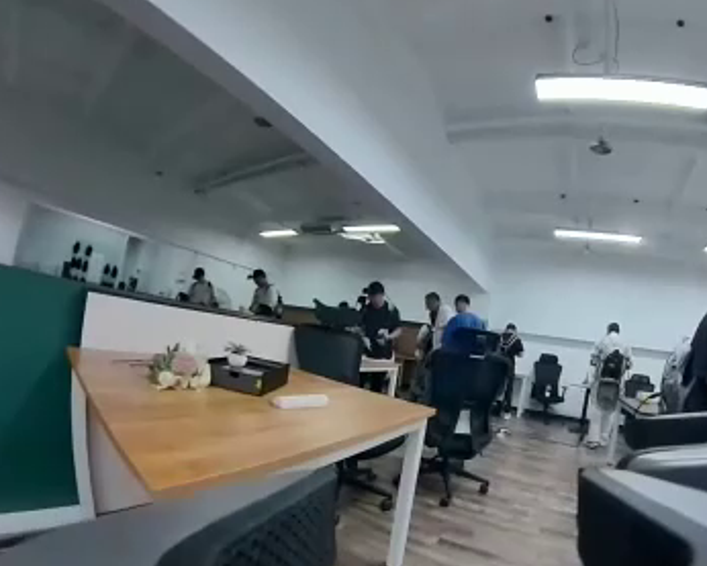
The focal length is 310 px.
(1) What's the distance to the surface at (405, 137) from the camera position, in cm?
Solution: roughly 280.1 centimetres
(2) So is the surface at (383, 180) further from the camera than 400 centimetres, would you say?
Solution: no
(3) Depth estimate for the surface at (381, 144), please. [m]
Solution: roughly 2.528 metres
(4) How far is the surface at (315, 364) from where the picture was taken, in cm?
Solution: roughly 188.7 centimetres
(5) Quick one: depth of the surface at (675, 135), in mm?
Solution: roughly 1837 millimetres
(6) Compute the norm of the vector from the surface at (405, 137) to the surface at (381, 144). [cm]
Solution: roughly 42.1 centimetres
